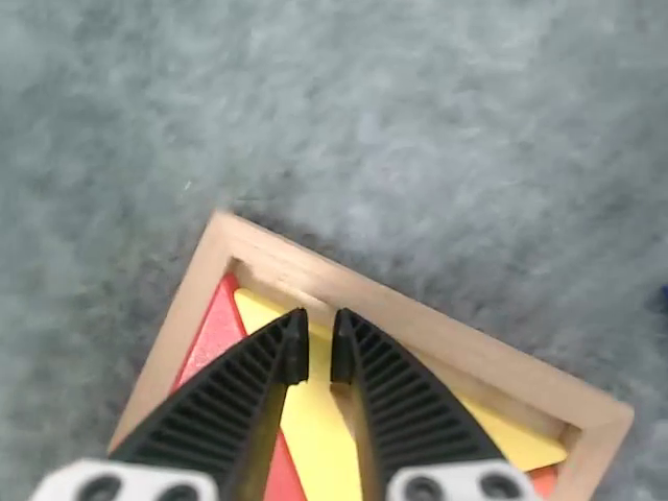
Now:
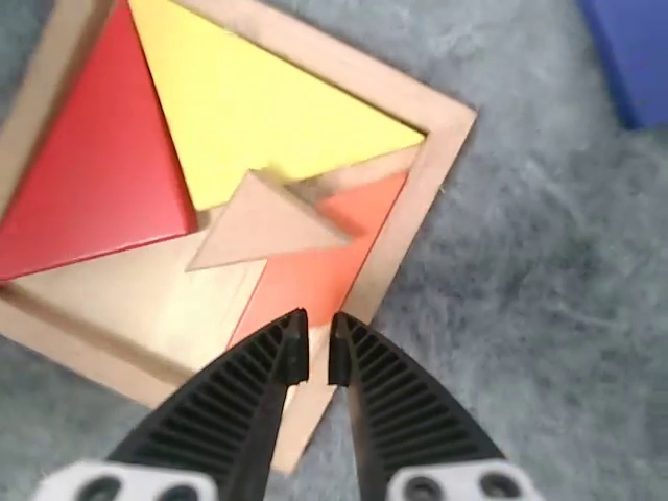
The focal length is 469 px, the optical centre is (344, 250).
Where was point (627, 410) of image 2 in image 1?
out of view
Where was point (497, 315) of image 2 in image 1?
out of view
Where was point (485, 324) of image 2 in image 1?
out of view
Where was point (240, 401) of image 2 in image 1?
on the gripper
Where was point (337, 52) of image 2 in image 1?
hidden
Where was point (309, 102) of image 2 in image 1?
hidden
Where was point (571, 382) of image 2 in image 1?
out of view
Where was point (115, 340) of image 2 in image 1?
out of view
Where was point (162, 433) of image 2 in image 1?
on the gripper
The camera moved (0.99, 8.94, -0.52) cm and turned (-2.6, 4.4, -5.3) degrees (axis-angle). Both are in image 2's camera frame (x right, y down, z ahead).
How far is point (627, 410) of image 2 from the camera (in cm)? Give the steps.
Match in image 1: out of view, so can't triangulate
Estimated depth ~ 14.9 cm
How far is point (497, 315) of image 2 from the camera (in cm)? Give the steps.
Match in image 1: out of view, so can't triangulate
Estimated depth ~ 14.8 cm
